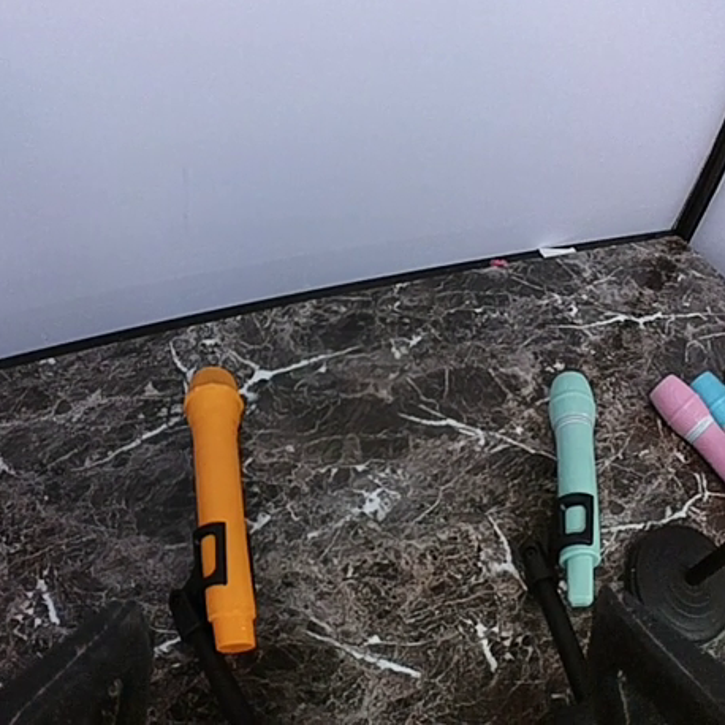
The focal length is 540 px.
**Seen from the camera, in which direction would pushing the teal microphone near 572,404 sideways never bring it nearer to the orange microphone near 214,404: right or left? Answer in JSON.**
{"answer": "right"}

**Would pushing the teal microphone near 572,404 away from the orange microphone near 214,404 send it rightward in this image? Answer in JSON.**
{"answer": "yes"}

